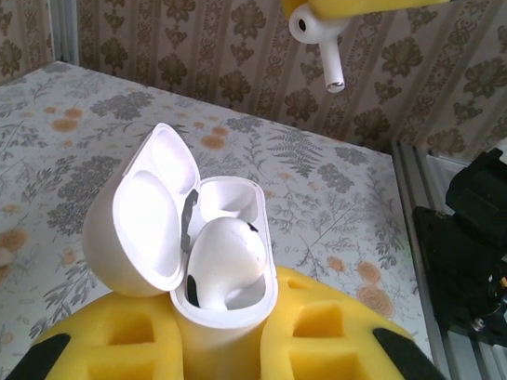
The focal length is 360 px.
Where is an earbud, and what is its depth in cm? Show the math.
Location: (227, 258)
Edge pixels: (191, 254), (259, 276)
Size in pixels = √((259 − 191)² + (276 − 254)²) = 71 px
True size ≈ 1.4 cm
Depth = focal length × true size ÷ size in pixels = 360 × 1.4 ÷ 71 = 7.1 cm
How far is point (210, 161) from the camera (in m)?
0.56
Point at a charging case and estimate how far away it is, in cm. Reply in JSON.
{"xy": [147, 216], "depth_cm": 7.2}
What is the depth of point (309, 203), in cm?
51.1
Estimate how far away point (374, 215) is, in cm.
51.0
